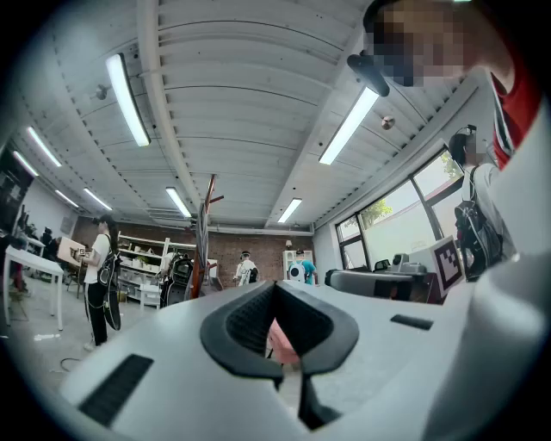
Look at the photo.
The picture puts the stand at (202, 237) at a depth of 0.57 m.
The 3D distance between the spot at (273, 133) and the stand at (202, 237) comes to 1.72 m.
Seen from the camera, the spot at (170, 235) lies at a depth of 3.93 m.
